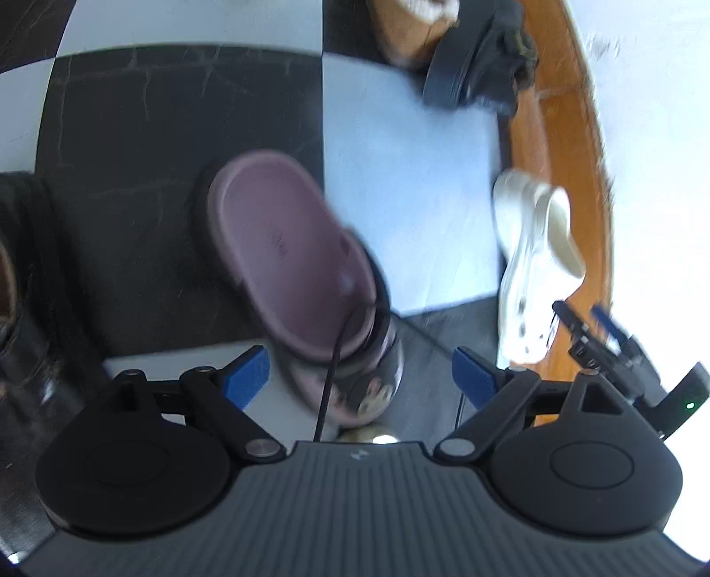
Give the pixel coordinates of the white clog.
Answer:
(532, 266)

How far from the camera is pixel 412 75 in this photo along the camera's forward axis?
353 mm

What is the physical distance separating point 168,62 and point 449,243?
0.377 metres

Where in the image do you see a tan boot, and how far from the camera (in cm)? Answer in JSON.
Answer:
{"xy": [412, 31], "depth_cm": 26.6}

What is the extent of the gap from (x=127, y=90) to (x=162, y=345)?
0.237 metres

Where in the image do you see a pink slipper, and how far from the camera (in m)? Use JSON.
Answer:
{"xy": [284, 248], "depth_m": 0.248}

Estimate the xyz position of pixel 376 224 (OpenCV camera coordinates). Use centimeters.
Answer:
(1.7, -5.4, 34.9)

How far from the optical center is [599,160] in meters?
0.393

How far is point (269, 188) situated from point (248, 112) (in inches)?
3.89

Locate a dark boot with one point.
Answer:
(17,289)

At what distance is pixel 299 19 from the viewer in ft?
0.907

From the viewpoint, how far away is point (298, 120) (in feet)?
0.968

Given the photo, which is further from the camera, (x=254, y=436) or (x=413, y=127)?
(x=413, y=127)

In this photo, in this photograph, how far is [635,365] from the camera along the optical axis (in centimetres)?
27.0

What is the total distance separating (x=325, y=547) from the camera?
0.036 m

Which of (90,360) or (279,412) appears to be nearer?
(90,360)

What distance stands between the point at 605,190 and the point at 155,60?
23.82 inches

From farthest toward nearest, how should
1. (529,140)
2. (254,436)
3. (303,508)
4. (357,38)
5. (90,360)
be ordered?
(529,140)
(357,38)
(90,360)
(254,436)
(303,508)

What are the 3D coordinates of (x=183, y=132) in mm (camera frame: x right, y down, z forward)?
(-156, -127, 244)

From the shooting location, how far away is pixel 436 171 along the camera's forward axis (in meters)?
0.383

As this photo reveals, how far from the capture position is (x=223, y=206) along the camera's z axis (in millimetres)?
220
